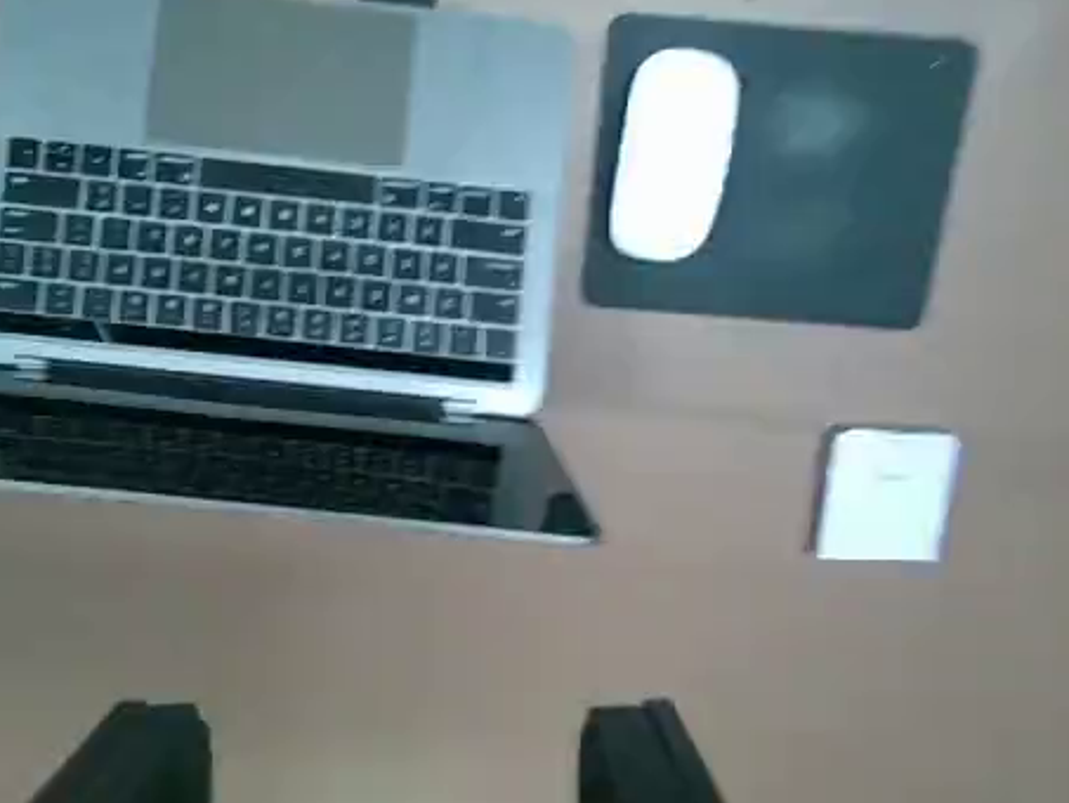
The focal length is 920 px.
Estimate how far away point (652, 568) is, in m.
0.596
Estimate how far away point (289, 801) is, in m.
0.654
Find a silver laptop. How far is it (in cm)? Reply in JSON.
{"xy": [258, 218], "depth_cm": 47.4}
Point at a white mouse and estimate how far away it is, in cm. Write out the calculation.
Pixel: (666, 152)
Opposite edges: (657, 260), (692, 48)
Size in the image = √((692 − 657)² + (260 − 48)²) = 215 px
Actual size ≈ 11.4 cm
Depth = focal length × actual size ÷ size in the image = 920 × 11.4 ÷ 215 = 48.8 cm
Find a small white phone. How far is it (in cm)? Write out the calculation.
Pixel: (886, 492)
Opposite edges: (817, 492), (951, 498)
Size in the image = √((951 − 817)² + (498 − 492)²) = 134 px
Actual size ≈ 8.4 cm
Depth = focal length × actual size ÷ size in the image = 920 × 8.4 ÷ 134 = 57.7 cm
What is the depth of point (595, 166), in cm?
52.3
